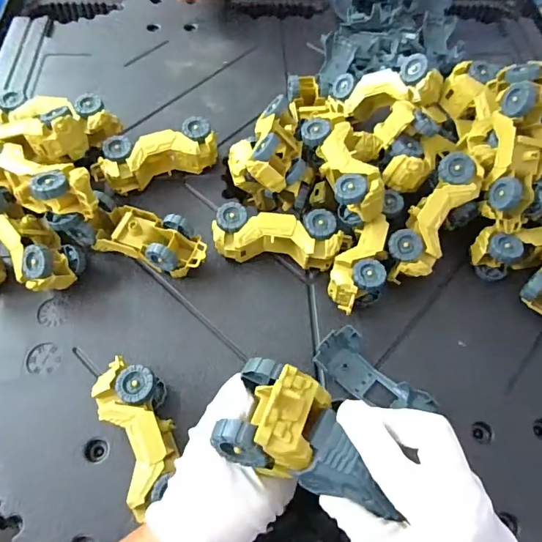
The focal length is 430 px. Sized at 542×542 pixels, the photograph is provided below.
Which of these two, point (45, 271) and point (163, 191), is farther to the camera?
point (163, 191)

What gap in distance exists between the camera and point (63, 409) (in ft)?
1.562

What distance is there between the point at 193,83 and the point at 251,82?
99 mm

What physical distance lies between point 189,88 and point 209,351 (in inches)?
17.93

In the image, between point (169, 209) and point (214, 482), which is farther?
point (169, 209)

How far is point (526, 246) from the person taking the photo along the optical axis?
53.4 centimetres

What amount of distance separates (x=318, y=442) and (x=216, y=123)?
559 millimetres

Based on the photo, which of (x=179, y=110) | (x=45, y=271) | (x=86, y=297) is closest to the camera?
(x=45, y=271)

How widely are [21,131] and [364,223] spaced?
17.95 inches

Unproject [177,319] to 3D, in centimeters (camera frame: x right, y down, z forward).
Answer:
(-11.5, 6.0, 53.1)

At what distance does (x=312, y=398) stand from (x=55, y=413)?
1.131ft

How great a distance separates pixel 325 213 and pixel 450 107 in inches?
9.75

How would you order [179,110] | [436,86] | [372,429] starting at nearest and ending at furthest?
1. [372,429]
2. [436,86]
3. [179,110]

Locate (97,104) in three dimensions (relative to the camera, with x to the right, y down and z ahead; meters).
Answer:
(-0.252, -0.242, 0.622)

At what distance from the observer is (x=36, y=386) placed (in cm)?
48.6

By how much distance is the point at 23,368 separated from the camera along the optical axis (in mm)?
493

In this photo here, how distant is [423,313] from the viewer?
1.781 feet

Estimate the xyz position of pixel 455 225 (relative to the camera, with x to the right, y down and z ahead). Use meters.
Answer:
(0.248, -0.062, 0.579)

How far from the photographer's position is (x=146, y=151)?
1.911ft

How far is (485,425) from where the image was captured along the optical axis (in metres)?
0.483

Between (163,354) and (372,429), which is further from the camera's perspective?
(163,354)

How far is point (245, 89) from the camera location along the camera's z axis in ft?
2.412

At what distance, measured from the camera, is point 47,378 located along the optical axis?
1.611 feet
